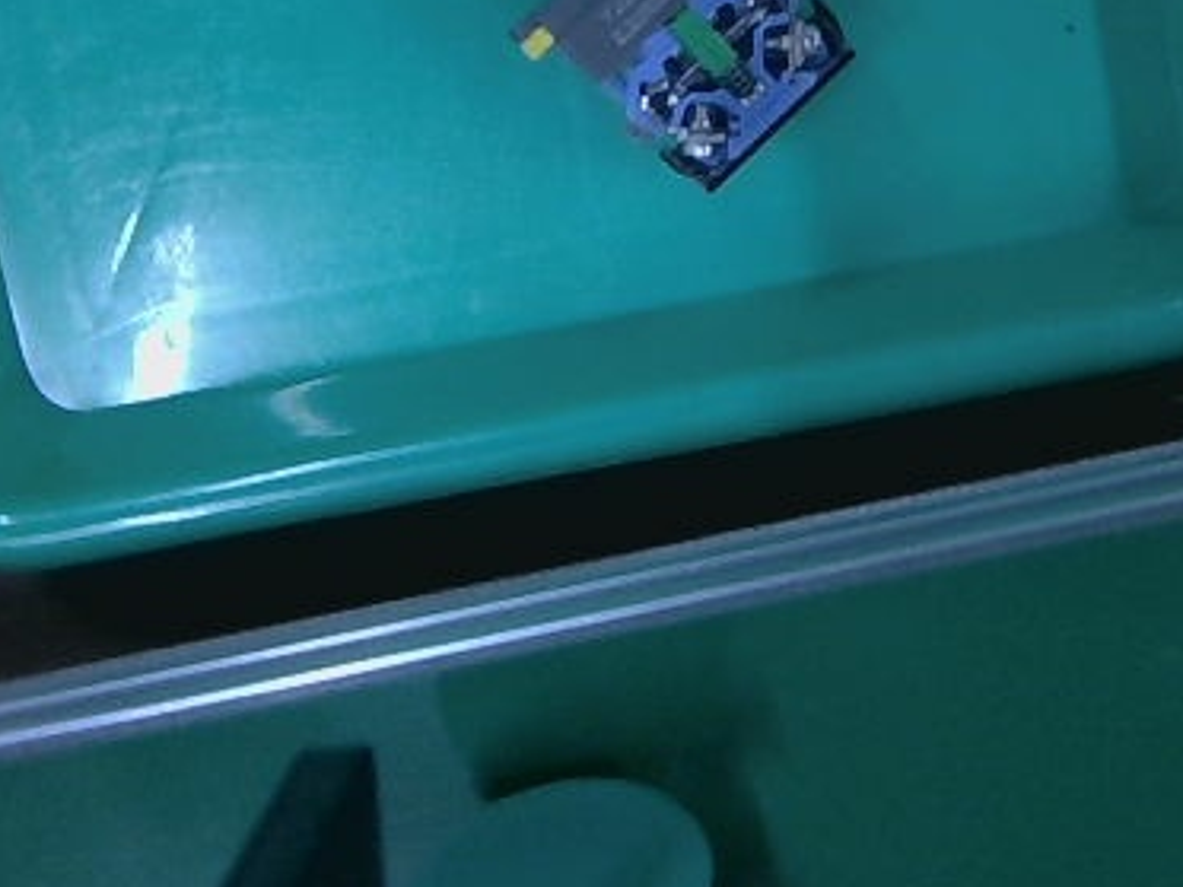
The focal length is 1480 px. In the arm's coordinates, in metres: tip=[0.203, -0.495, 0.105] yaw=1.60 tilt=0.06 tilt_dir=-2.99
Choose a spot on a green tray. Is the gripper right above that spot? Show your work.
Green tray: at (198, 220)
Going straight down, the gripper lands at: (800, 653)
Offset right in the image ≈ -0.102 m
Offset up in the image ≈ 0.058 m
Image right, in the arm's axes = (cos(yaw), sin(yaw)) = (cos(1.60), sin(1.60)) = (-0.029, 1.000)
Image up, in the arm's axes = (-sin(yaw), cos(yaw)) = (-1.000, -0.029)
Move = offset right × image right + offset up × image up = -0.102 × (-0.029, 1.000) + 0.058 × (-1.000, -0.029) = (-0.055, -0.104) m
New position = tip + move = (0.203, -0.495) + (-0.055, -0.104) = (0.148, -0.599) m
Length of the move = √((-0.055)² + (-0.104)²) = 0.118 m
Lined up (within 0.02 m)? 0.118 ≥ 0.02, so no
